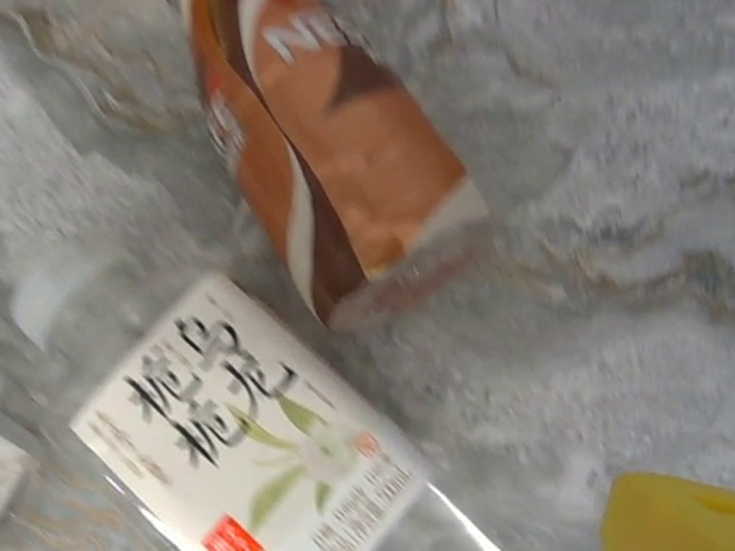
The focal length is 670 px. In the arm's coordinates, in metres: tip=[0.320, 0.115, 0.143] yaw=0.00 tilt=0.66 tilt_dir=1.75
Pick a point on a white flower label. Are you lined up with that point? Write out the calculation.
White flower label: pixel (252, 471)
Going straight down, the gripper lands at: (320, 460)
Error right in the picture ≈ -0.018 m
Error up in the picture ≈ -0.003 m
Picture right, in the arm's axes = (cos(yaw), sin(yaw)) = (cos(0.00), sin(0.00)) = (1.000, 0.000)
Picture up, in the arm's axes = (-sin(yaw), cos(yaw)) = (0.000, 1.000)
Move = error right × picture right + error up × picture up = -0.018 × (1.000, 0.000) + (-0.003) × (0.000, 1.000) = (-0.018, -0.003) m
Goal = tip + move = (0.320, 0.115) + (-0.018, -0.003) = (0.302, 0.112) m
Length of the move = √((-0.018)² + (-0.003)²) = 0.018 m
Lined up (within 0.02 m)? 0.018 < 0.02, so yes
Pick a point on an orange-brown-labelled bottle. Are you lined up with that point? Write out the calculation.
Orange-brown-labelled bottle: pixel (320, 157)
Going straight down, the gripper lands at: (320, 460)
Error right in the picture ≈ 0.004 m
Error up in the picture ≈ 0.075 m
Picture right, in the arm's axes = (cos(yaw), sin(yaw)) = (cos(0.00), sin(0.00)) = (1.000, 0.000)
Picture up, in the arm's axes = (-sin(yaw), cos(yaw)) = (0.000, 1.000)
Move = error right × picture right + error up × picture up = 0.004 × (1.000, 0.000) + 0.075 × (0.000, 1.000) = (0.004, 0.075) m
Goal = tip + move = (0.320, 0.115) + (0.004, 0.075) = (0.324, 0.190) m
Length of the move = √(0.004² + 0.075²) = 0.075 m
Lined up (within 0.02 m)? 0.075 ≥ 0.02, so no
